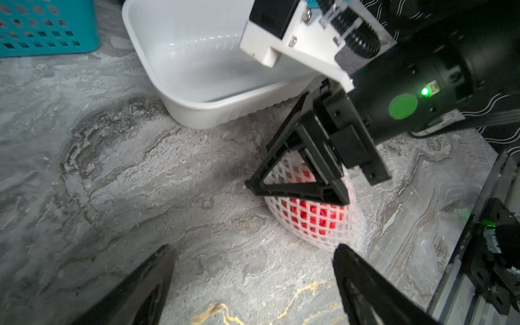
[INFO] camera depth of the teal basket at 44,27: 17.7 centimetres.
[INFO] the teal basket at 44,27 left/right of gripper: Left.
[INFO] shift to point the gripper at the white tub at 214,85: 6.0 centimetres to the left / 5.3 centimetres up.
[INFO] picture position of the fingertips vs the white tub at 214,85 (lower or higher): Lower.
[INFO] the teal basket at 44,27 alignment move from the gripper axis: 20.7 centimetres to the left / 11.1 centimetres up.
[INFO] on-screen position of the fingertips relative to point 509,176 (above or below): Below.
